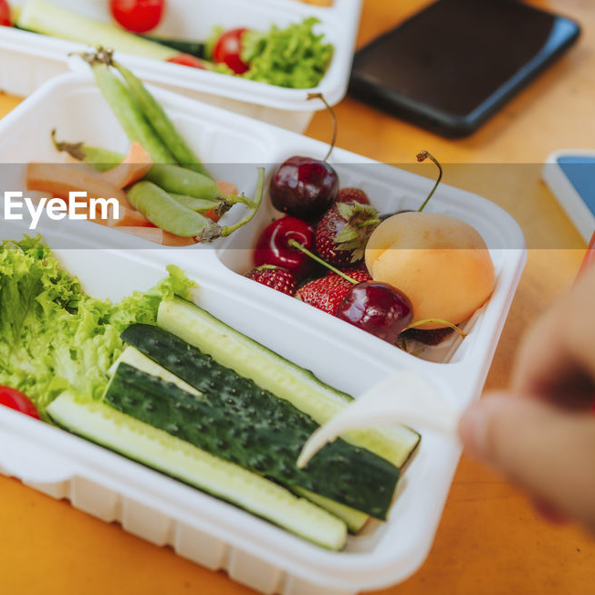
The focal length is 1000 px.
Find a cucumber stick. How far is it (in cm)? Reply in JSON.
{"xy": [198, 469], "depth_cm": 31.5}
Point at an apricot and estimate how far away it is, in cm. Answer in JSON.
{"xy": [432, 265], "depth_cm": 36.2}
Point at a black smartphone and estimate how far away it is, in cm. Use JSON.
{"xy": [460, 57], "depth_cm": 53.1}
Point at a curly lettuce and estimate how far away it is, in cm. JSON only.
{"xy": [15, 315], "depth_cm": 36.6}
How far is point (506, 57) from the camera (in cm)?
53.9
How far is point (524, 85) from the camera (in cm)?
52.6
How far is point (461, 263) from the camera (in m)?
0.364
